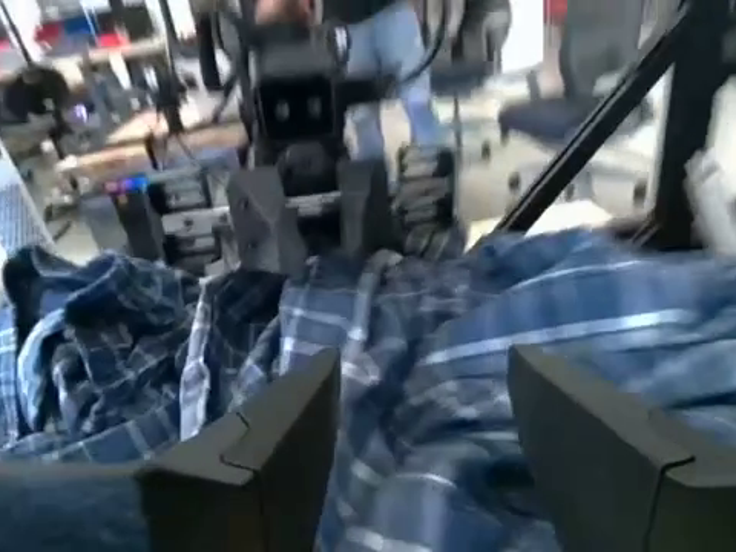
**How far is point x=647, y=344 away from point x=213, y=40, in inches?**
11.8 in

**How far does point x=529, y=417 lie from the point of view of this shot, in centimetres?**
9.1 cm

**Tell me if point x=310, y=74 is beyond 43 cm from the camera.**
nope

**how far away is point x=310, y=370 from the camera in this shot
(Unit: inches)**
3.6 in

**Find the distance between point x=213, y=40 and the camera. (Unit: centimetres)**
31.5 cm

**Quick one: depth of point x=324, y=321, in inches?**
9.2 in

